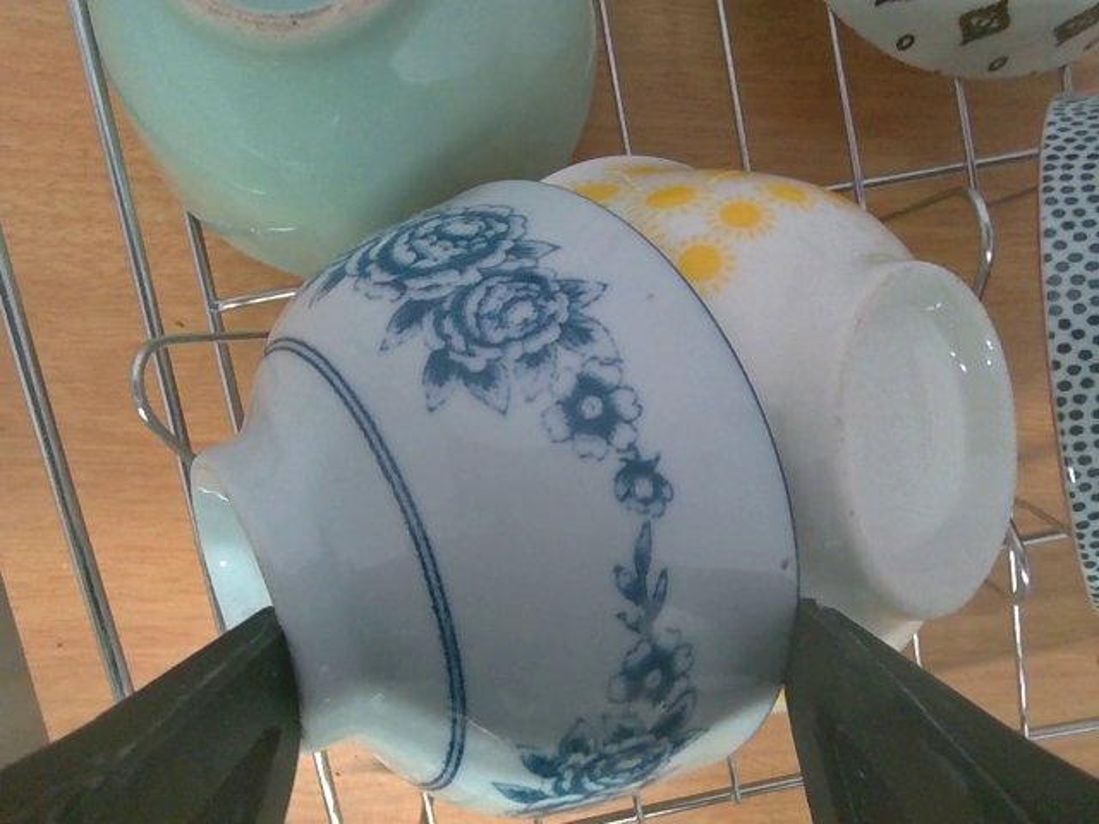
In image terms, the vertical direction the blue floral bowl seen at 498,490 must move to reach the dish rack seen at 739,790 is down.
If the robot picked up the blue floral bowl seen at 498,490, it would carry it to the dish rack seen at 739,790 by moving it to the right in the frame.
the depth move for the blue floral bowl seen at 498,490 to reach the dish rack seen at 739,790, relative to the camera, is farther
